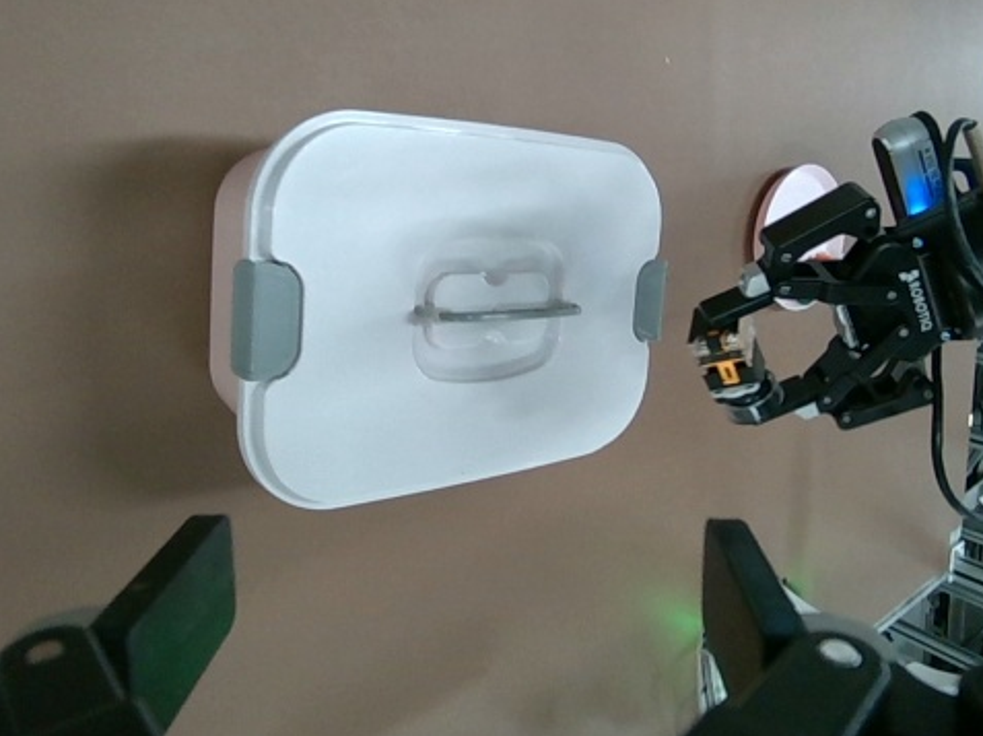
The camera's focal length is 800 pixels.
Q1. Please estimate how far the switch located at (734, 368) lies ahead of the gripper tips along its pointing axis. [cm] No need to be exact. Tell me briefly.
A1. 32 centimetres in the pointing direction.

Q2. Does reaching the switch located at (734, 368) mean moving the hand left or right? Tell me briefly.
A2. Looks like right.

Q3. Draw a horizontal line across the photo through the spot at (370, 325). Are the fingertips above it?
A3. No.

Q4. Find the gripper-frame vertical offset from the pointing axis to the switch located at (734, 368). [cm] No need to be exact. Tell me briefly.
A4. Move 3 centimetres down.

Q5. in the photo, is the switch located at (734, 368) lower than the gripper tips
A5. No.

